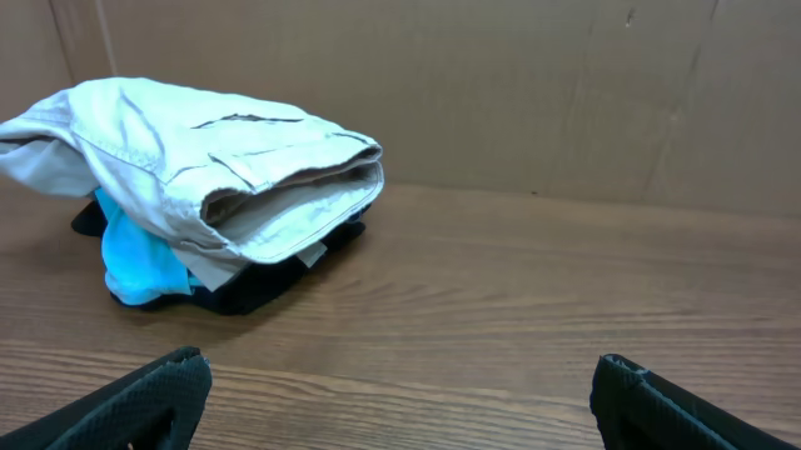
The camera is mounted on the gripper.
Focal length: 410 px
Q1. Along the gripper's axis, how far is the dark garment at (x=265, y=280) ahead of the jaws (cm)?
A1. 23.3

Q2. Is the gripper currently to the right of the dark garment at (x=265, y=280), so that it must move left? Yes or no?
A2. yes

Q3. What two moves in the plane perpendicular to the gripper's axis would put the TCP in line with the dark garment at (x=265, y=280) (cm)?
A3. 12.1 to the left and 13.1 down

